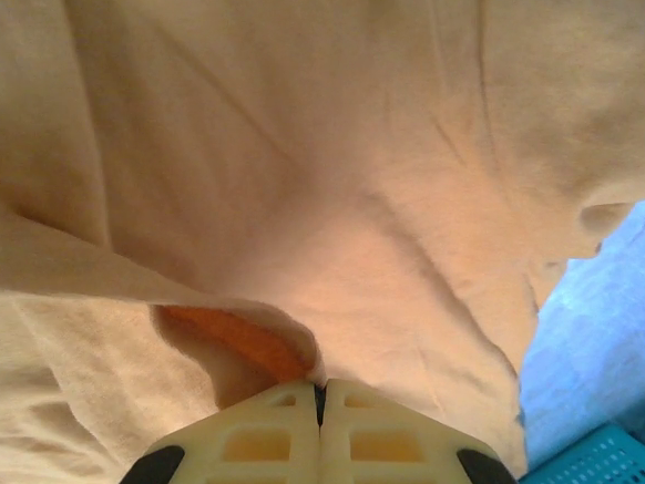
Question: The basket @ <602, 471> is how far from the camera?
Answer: Around 20 in

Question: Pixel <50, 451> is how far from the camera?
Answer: Around 6 in

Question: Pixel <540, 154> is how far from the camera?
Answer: Around 6 in

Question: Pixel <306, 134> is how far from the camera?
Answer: Around 5 in

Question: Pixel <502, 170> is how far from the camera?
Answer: Around 6 in

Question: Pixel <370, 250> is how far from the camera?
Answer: Around 6 in

